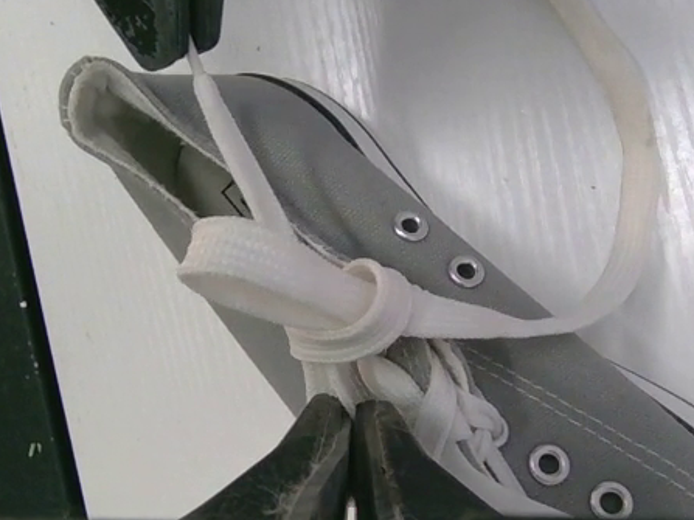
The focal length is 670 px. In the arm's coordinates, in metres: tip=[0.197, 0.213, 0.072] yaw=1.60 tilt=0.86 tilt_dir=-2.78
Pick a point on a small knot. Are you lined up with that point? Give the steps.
Small knot: at (342, 345)
Going straight down, the gripper lands at: (427, 376)
Offset right in the image ≈ 0.007 m, after correcting for the viewing angle (in raw pixels, the point is left of the landing spot)
Offset up in the image ≈ 0.018 m
Image right, in the arm's axes = (cos(yaw), sin(yaw)) = (cos(1.60), sin(1.60)) = (-0.029, 1.000)
Image up, in the arm's axes = (-sin(yaw), cos(yaw)) = (-1.000, -0.029)
Move = offset right × image right + offset up × image up = 0.007 × (-0.029, 1.000) + 0.018 × (-1.000, -0.029) = (-0.018, 0.006) m
Target = tip + move = (0.197, 0.213) + (-0.018, 0.006) = (0.179, 0.219) m
Length of the move = √((-0.018)² + 0.006²) = 0.019 m
Lined up (within 0.02 m)? 0.019 < 0.02, so yes
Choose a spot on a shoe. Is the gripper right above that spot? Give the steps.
Shoe: at (315, 194)
Going straight down, the gripper lands at: (427, 376)
Offset right in the image ≈ -0.016 m
Offset up in the image ≈ 0.050 m
Image right, in the arm's axes = (cos(yaw), sin(yaw)) = (cos(1.60), sin(1.60)) = (-0.029, 1.000)
Image up, in the arm's axes = (-sin(yaw), cos(yaw)) = (-1.000, -0.029)
Move = offset right × image right + offset up × image up = -0.016 × (-0.029, 1.000) + 0.050 × (-1.000, -0.029) = (-0.050, -0.017) m
Target = tip + move = (0.197, 0.213) + (-0.050, -0.017) = (0.147, 0.196) m
Length of the move = √((-0.050)² + (-0.017)²) = 0.053 m
Lined up (within 0.02 m)? 0.053 ≥ 0.02, so no
